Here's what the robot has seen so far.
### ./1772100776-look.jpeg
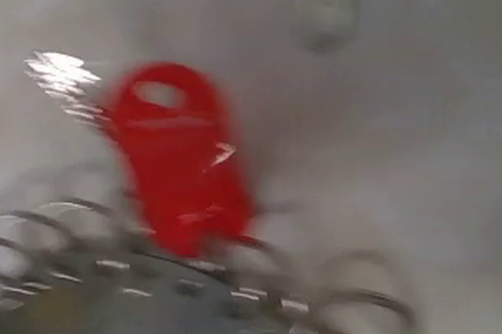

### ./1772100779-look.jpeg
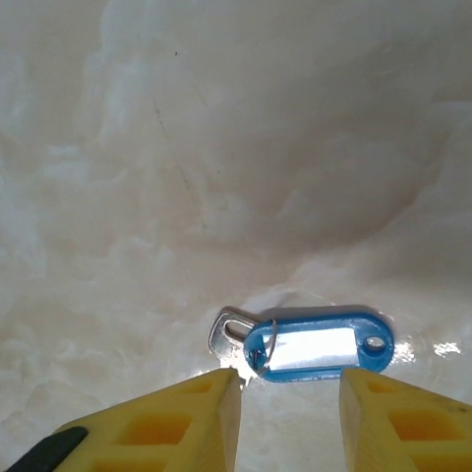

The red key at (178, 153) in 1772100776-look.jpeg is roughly 2 cm across.
